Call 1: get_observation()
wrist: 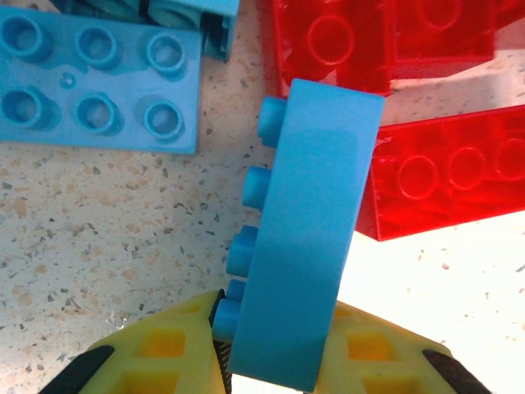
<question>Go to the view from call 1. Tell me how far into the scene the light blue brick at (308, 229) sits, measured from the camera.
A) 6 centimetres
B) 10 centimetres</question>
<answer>A</answer>
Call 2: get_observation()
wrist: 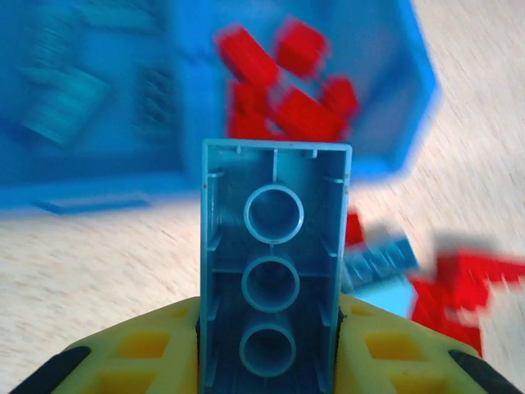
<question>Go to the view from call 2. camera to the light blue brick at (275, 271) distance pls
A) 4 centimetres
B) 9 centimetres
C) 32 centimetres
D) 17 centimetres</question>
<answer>B</answer>
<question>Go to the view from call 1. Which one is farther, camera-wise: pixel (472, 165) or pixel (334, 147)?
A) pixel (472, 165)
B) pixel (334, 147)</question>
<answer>A</answer>
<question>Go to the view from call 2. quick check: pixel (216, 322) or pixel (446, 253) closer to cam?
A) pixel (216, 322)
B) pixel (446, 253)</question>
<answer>A</answer>
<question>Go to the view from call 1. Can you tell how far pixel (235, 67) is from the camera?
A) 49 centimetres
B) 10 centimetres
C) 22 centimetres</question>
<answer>B</answer>
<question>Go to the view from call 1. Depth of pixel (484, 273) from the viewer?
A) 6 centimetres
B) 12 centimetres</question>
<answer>B</answer>
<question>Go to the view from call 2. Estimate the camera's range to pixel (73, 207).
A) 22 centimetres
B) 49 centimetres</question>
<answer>A</answer>
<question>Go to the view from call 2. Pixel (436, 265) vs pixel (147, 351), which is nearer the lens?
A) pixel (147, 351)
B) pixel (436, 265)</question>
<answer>A</answer>
